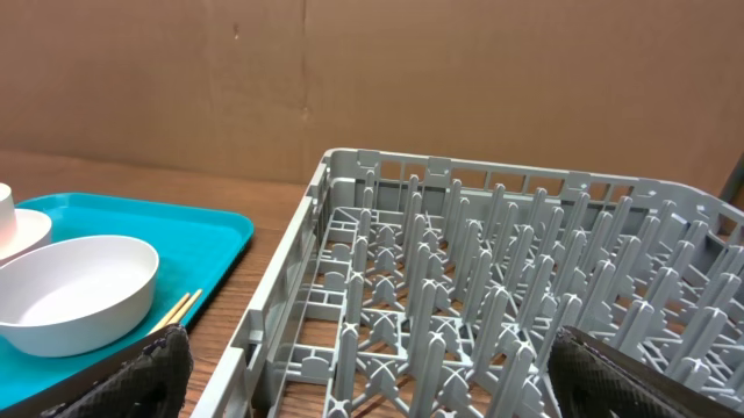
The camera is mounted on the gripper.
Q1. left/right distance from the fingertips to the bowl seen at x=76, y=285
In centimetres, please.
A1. It comes to 27.2 centimetres left.

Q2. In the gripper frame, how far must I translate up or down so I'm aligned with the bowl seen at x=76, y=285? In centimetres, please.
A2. Shift 13.8 centimetres down.

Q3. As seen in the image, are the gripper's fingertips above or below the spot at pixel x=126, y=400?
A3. In the image, the gripper's fingertips are above the spot at pixel x=126, y=400.

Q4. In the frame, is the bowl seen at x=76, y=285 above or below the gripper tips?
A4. In the frame, the bowl seen at x=76, y=285 is above the gripper tips.

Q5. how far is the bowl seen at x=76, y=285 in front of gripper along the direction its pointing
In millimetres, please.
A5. 210 millimetres in the pointing direction.

